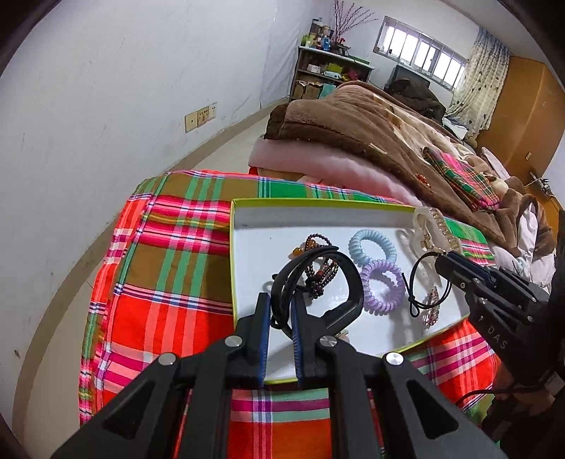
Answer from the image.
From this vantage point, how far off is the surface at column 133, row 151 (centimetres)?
About 63.4 cm

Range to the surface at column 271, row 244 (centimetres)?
About 20.6 cm

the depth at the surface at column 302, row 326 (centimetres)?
About 8.8 cm

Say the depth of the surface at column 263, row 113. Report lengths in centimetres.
About 153.1 cm

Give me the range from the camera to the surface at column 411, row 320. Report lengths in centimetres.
About 17.6 cm

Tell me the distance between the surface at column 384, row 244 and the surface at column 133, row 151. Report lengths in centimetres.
About 85.8 cm

